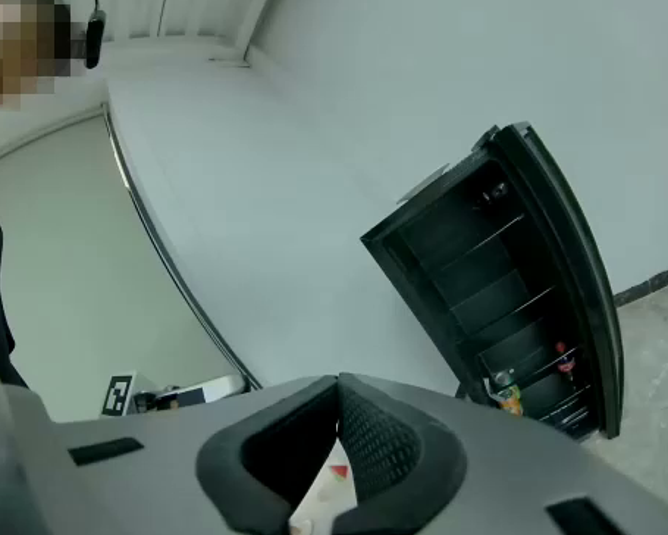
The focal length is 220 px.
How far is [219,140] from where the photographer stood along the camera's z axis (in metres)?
0.942

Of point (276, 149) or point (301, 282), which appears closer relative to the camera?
point (301, 282)

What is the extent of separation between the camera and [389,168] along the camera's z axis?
3.749 ft

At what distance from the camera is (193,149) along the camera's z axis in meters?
0.841

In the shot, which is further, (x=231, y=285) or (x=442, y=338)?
(x=231, y=285)

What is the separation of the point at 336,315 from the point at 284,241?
1.244ft

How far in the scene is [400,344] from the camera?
98.8 cm

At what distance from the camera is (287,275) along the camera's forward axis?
2.851 ft

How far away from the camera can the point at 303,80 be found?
120.2 centimetres

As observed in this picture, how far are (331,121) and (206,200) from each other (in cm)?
91.0

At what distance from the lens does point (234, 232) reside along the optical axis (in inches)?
32.16

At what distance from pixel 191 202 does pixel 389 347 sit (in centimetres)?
103.2

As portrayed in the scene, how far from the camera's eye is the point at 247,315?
2.421 feet

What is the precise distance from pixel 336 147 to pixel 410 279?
3.630 feet

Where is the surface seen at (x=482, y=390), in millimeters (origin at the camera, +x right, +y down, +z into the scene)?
(436, 366, 529)

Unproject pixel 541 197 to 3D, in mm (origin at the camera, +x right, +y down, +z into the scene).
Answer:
(418, -143, 335)

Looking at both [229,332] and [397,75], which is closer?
[229,332]

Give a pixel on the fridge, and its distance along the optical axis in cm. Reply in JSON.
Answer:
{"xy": [505, 281], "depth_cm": 66.2}
